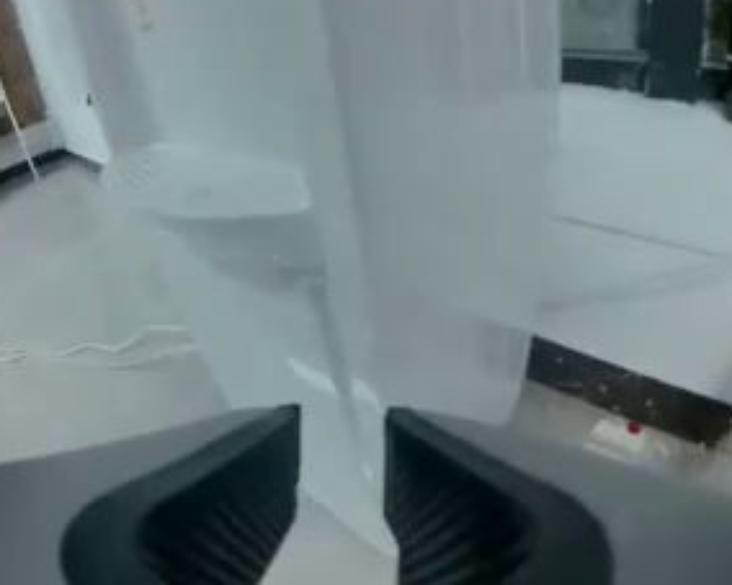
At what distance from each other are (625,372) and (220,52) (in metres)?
0.568

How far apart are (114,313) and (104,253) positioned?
0.379 metres

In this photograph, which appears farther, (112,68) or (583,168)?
(583,168)

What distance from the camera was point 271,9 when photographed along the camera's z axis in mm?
127

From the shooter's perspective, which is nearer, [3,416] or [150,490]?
[150,490]

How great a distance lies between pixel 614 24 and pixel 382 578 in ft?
3.009

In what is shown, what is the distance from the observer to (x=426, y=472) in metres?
0.091

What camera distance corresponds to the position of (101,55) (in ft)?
0.747

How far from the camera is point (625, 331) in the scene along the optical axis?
445mm

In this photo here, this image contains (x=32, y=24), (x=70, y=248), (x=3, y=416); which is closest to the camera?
(x=3, y=416)

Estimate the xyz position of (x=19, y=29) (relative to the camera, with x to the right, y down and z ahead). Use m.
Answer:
(-2.579, -1.829, 1.812)

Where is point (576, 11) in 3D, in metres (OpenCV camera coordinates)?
(0.406, -0.504, 0.560)

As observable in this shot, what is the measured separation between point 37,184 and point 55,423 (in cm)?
217.5

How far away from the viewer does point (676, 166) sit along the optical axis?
0.379 m

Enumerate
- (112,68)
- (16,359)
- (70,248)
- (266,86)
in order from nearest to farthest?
1. (266,86)
2. (112,68)
3. (16,359)
4. (70,248)

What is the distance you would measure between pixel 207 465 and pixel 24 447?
2.631ft

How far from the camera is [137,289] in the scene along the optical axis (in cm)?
92.8

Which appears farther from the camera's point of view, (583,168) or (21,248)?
(21,248)

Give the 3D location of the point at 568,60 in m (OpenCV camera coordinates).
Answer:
(0.349, -0.375, 0.540)

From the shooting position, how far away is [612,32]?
0.545 metres

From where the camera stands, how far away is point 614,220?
414 millimetres

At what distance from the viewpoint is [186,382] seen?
67.9cm

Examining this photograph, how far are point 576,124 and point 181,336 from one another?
32.20 inches
